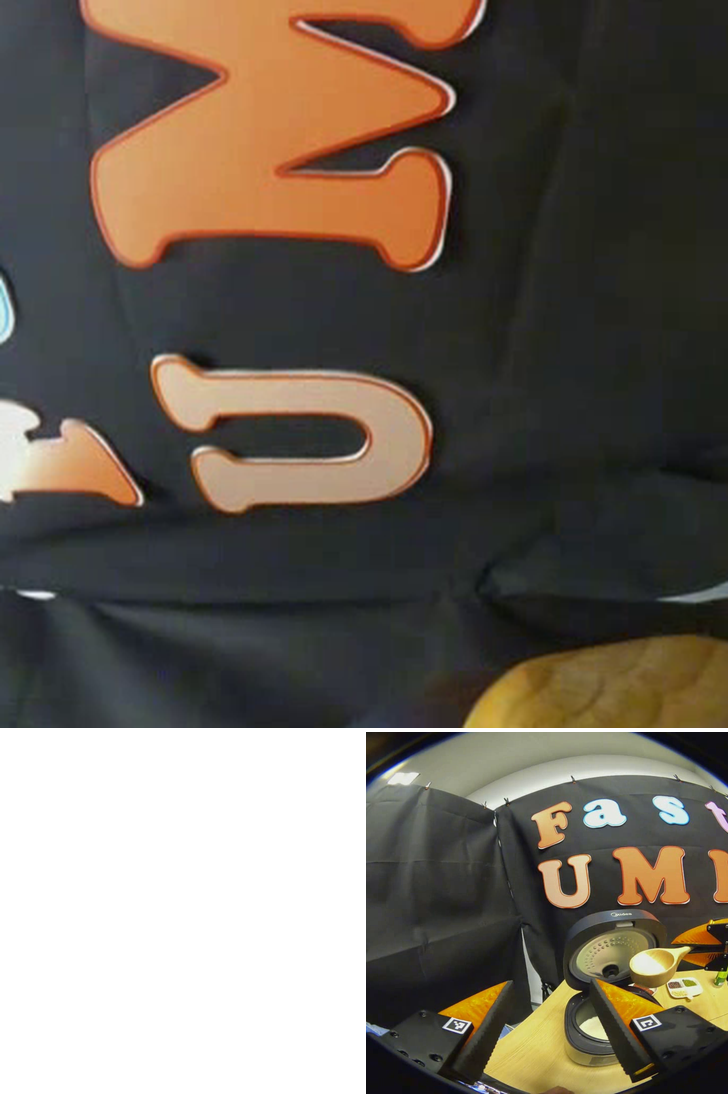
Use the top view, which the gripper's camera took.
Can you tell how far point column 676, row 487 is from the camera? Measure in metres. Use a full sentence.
The estimated depth of point column 676, row 487 from the camera is 0.754 m.
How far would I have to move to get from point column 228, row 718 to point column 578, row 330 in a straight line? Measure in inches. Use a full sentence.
The estimated distance from point column 578, row 330 to point column 228, row 718 is 32.7 in.
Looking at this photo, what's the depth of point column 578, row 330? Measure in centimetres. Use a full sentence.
The range from the camera to point column 578, row 330 is 59.6 cm.
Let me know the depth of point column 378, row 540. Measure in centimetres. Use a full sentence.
The distance from the camera to point column 378, row 540 is 86.2 cm.
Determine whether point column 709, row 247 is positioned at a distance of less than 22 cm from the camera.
no
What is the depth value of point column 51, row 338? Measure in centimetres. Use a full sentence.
Measured from the camera, point column 51, row 338 is 66.8 cm away.
